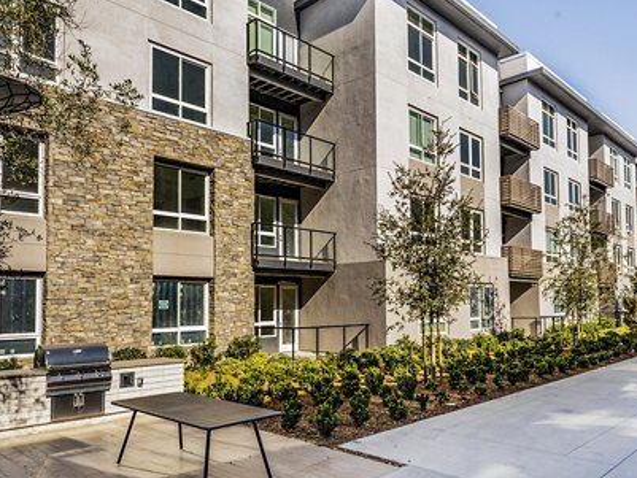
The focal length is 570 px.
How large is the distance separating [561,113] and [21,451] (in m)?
27.7

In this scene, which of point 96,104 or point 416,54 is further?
point 416,54

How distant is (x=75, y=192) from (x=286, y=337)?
28.4 feet

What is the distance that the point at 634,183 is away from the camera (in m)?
38.0

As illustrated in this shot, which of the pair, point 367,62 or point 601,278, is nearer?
point 367,62

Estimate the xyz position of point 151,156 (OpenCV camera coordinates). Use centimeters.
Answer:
(-388, -194, 1352)

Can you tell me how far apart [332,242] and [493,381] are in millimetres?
7249

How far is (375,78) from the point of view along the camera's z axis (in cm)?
1718

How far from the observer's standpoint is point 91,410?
898 cm

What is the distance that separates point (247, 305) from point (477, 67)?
13.6m

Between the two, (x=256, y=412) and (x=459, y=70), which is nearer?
(x=256, y=412)

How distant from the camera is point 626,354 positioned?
18.6 metres

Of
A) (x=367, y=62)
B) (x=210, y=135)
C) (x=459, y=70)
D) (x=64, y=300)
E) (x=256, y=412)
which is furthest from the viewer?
(x=459, y=70)

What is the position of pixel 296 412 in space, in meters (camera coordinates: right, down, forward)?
(-0.31, 2.50, 8.44)

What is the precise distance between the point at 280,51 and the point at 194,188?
18.9 feet

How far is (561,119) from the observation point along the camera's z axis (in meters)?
28.2

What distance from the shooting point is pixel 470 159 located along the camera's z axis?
2156cm

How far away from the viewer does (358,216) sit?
690 inches

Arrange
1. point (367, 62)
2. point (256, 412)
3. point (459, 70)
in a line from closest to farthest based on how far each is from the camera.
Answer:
point (256, 412) < point (367, 62) < point (459, 70)

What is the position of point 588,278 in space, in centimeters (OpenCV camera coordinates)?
(915, 134, 1902)

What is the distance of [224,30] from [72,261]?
7343 mm

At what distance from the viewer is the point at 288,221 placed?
1888 cm

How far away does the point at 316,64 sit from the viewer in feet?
61.2
